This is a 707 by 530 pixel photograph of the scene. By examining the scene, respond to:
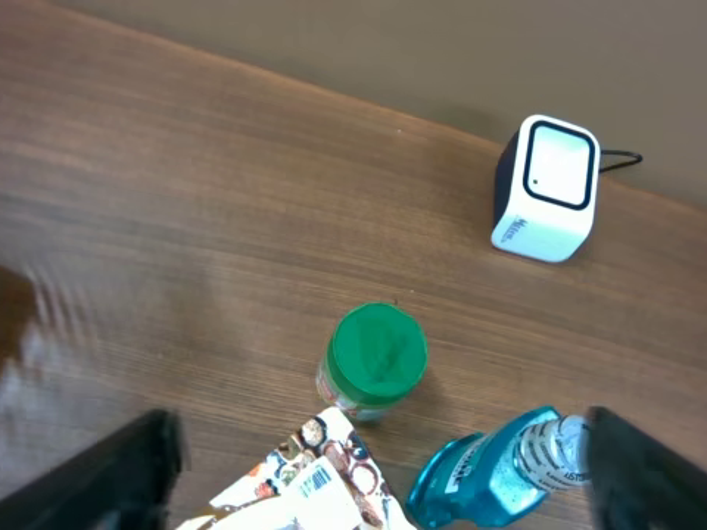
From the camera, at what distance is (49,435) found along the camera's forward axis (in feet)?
1.093

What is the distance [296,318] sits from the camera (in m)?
0.411

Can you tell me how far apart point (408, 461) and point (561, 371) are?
0.173 metres

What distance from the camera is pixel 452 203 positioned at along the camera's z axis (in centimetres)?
51.0

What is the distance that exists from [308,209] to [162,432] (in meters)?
0.386

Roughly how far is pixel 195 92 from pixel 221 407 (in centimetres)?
33.6

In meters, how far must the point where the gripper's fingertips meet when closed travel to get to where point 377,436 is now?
0.297

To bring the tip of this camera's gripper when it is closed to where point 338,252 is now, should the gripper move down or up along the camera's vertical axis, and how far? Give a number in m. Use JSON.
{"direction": "up", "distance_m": 0.046}

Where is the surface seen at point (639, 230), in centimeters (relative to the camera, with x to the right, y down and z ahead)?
(34.3, -4.1, 54.9)

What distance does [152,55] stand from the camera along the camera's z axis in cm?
53.1

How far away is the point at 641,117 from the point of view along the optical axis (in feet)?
1.741

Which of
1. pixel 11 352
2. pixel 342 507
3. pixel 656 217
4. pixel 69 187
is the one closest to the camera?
pixel 342 507

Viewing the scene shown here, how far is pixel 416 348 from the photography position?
32.4 cm

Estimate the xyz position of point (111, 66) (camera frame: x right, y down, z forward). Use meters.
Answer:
(-0.252, -0.207, 0.511)

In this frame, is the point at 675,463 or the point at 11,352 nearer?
the point at 675,463

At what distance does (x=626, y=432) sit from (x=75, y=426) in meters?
0.363

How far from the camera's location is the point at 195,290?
1.332ft

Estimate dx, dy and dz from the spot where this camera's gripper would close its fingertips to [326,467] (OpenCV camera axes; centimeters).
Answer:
(-2.3, 10.4, 23.1)

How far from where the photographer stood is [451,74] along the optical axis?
1.753 ft

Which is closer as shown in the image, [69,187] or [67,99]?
[69,187]

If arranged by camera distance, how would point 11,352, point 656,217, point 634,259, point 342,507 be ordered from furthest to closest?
point 656,217 → point 634,259 → point 11,352 → point 342,507

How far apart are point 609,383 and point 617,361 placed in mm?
28

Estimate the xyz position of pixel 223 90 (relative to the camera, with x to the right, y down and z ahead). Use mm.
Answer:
(-140, -189, 526)

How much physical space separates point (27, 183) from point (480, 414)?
0.437 meters

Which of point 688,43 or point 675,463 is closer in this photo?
point 675,463

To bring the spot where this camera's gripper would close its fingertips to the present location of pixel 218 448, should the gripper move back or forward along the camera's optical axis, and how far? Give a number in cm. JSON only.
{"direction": "forward", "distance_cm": 25.4}

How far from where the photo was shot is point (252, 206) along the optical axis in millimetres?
458
